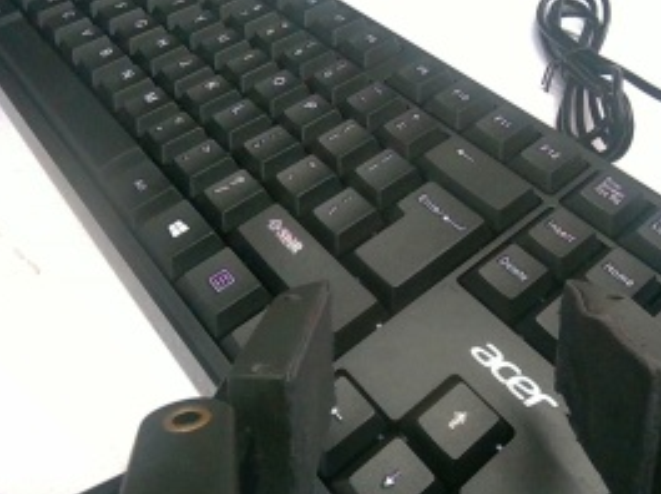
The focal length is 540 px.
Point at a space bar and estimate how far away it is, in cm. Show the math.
Location: (81, 121)
Edges: (41, 111), (77, 79)
Size in pixels = sqrt((77 - 41)**2 + (111 - 79)**2) = 48 px
True size ~ 1.7 cm
Distance from the camera = focal length * true size / size in pixels = 540 * 1.7 / 48 = 19.1 cm
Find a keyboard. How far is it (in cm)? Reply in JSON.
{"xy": [283, 155], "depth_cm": 16.6}
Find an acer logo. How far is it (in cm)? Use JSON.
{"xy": [522, 387], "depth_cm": 12.5}
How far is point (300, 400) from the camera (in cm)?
7.3
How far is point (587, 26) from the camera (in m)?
0.24
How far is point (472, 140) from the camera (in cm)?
17.2
